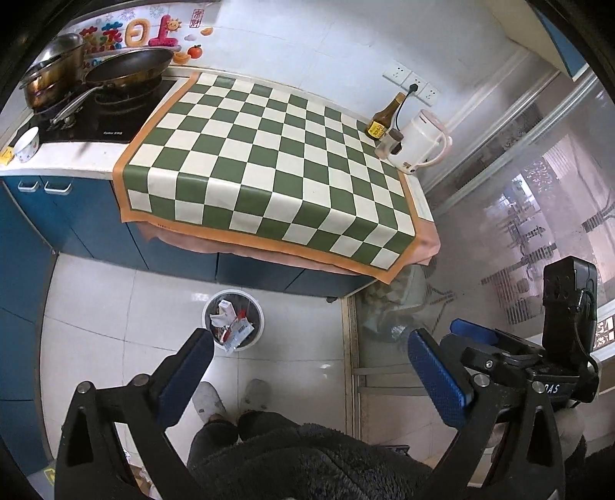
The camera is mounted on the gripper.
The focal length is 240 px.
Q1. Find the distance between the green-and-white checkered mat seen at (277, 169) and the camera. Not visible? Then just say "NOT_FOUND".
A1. ~56.6cm

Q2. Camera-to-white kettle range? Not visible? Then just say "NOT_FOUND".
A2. ~70.8cm

